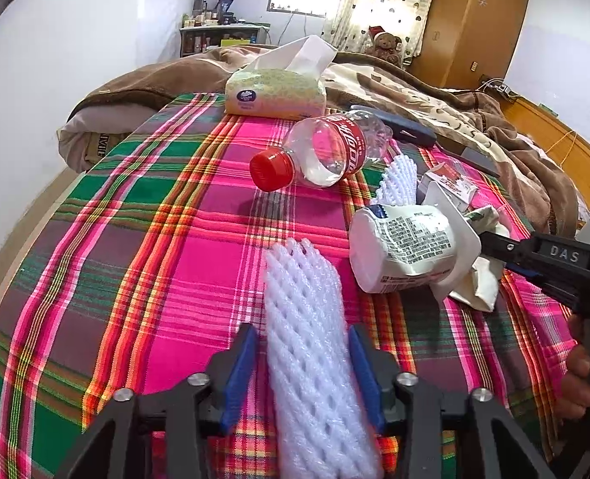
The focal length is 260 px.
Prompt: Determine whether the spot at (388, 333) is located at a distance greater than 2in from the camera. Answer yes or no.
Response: Yes

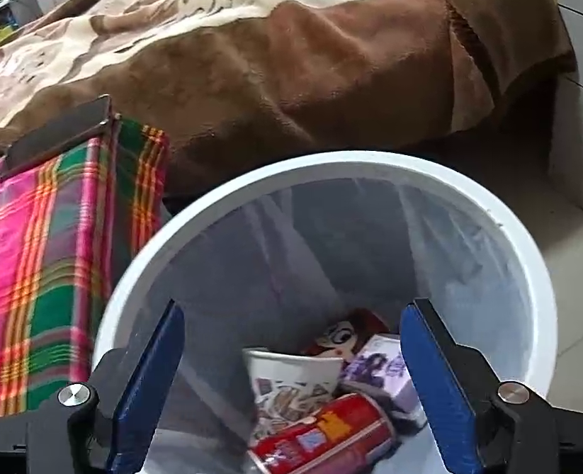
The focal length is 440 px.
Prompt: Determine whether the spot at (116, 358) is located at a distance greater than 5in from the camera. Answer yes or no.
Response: No

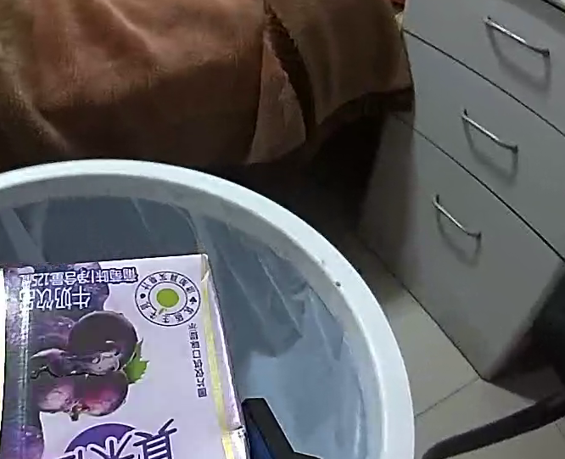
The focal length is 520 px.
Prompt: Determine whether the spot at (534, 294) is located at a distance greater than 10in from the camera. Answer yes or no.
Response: Yes

